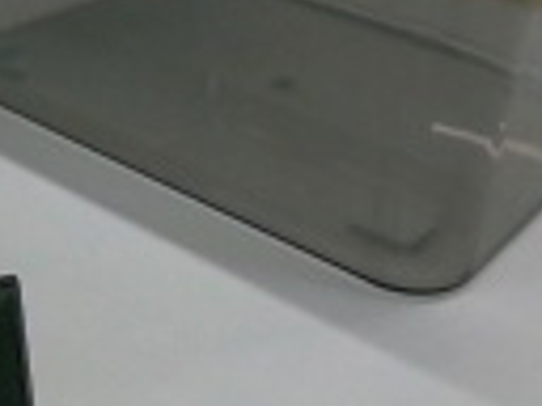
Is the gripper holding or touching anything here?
No, nothing can be seen held or touched by a gripper in this view.
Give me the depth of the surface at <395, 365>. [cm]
22.9 cm.
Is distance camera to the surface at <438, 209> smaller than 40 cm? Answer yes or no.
Yes.
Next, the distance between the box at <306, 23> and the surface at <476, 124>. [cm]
4.9 cm.
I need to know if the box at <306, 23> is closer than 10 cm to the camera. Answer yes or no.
No.
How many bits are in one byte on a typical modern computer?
Eight bits
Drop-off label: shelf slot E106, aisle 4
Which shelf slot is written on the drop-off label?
The label gives shelf slot E106.
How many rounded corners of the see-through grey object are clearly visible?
One
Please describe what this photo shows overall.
A smoky grey, see-through object with a rounded corner and a dark lower edge sits over a plain white surface and casts a soft shadow. A small part of a dark object shows at the lower left edge. The picture is rather blurry.
